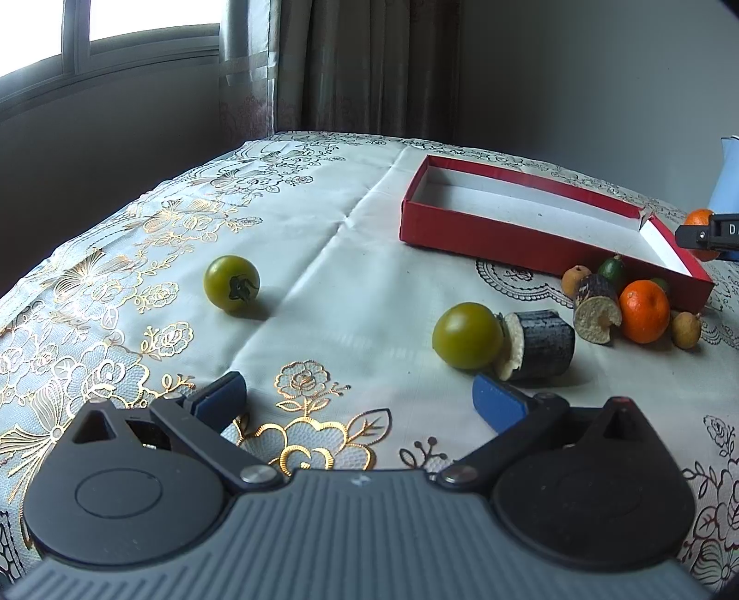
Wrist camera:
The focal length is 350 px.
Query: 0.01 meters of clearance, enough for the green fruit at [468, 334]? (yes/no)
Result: no
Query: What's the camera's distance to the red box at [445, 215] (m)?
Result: approx. 0.238 meters
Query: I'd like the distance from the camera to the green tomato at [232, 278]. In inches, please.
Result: approx. 7.2 inches
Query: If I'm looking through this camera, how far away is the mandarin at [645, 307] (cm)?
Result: approx. 16.8 centimeters
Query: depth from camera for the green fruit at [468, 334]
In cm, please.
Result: approx. 15.3 centimeters
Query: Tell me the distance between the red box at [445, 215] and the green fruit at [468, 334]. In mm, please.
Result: approx. 113 millimeters
